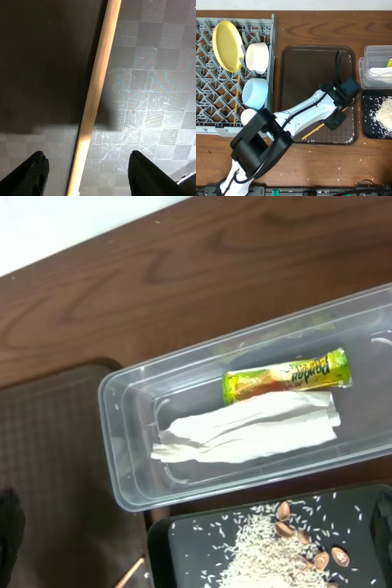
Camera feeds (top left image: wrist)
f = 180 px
How far to the left or right of where the gripper is pointing is the chopstick near x=94, y=98? Give it in m. Number only. Count right as positive.
Answer: 0.006
vertical offset, wrist-cam image, gripper line to the chopstick near x=94, y=98
Give it in m. Number only. Use signs: + is down.
Answer: -0.028
Question for the scene: gripper goes 0.04 m ahead in its facing direction — is the chopstick near x=94, y=98 still beyond it? Answer yes or no.
Answer: no
